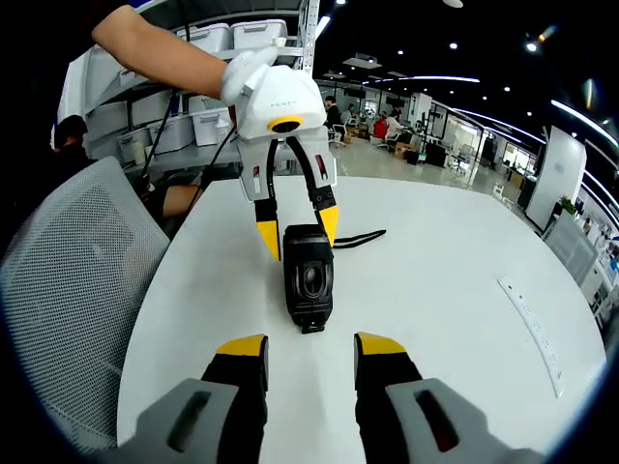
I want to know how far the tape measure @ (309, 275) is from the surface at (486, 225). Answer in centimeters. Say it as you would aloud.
fifty-six centimetres
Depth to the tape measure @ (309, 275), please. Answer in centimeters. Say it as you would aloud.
eighteen centimetres
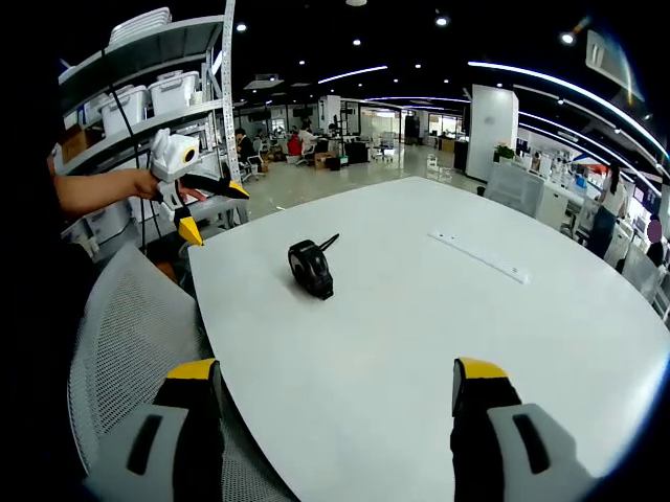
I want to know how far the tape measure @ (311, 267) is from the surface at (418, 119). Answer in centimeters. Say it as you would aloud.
six hundred seventy-four centimetres
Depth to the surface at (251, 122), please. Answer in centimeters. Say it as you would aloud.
five hundred four centimetres
